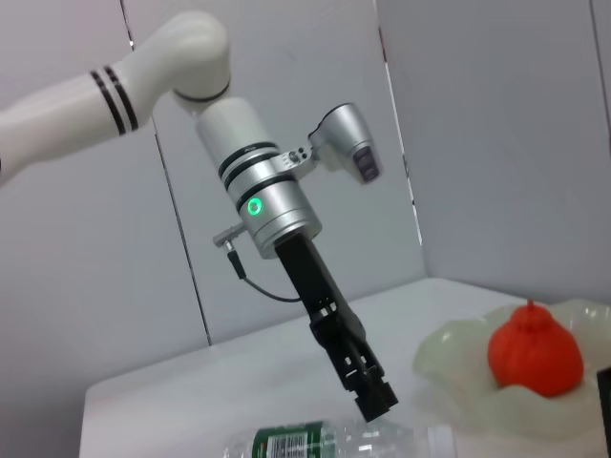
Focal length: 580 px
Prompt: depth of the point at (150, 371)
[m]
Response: ~0.874 m.

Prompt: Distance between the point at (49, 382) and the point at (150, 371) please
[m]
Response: ~0.147 m.

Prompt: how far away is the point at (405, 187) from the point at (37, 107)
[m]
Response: ~0.677 m.

